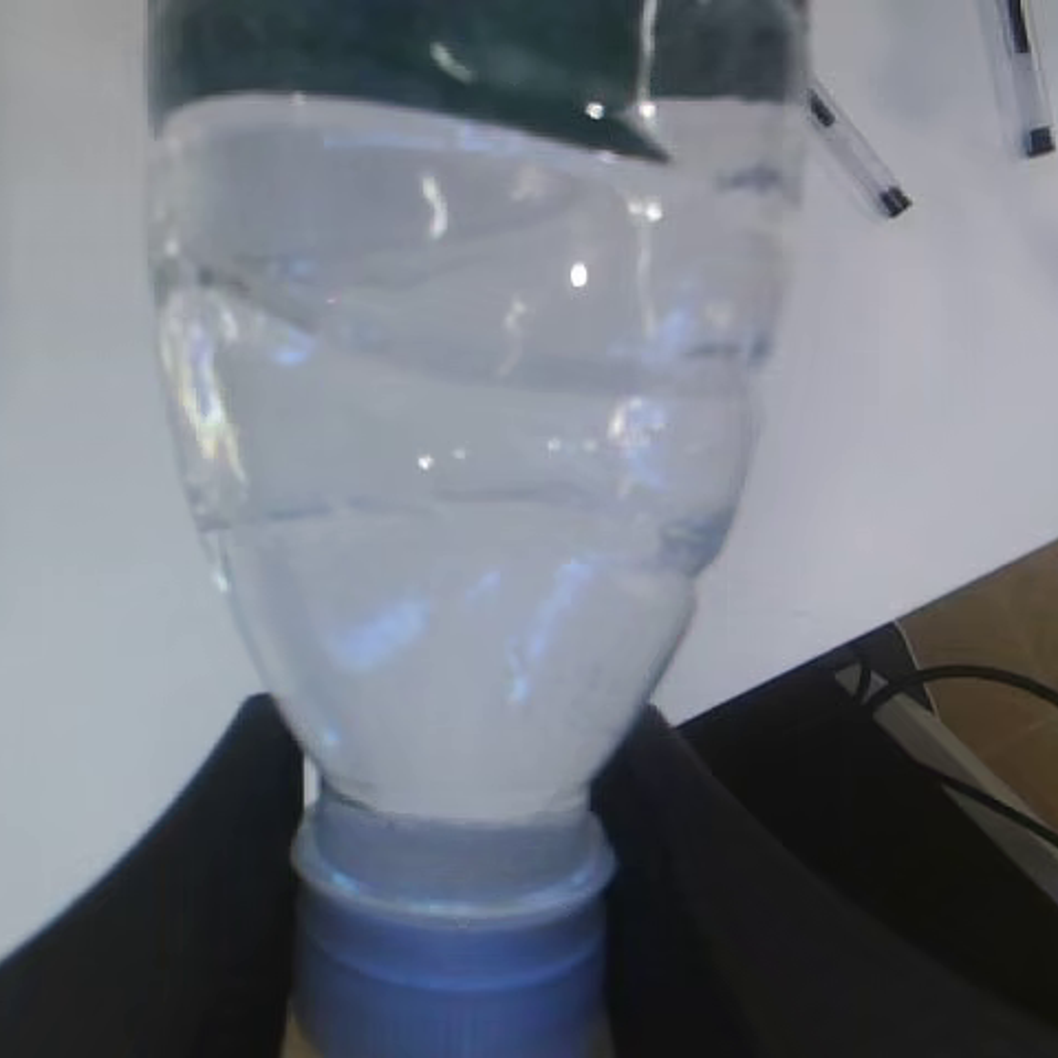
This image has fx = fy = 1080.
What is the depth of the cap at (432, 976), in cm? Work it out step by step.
True size ≈ 2.7 cm
Edges: (299, 971), (600, 984)
Size in pixels = √((600 - 299)² + (984 - 971)²) = 301 px
Distance from the camera = focal length · true size / size in pixels = 1080 · 2.7 / 301 = 9.7 cm
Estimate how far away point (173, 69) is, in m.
0.353
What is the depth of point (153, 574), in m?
0.358
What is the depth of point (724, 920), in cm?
7.7
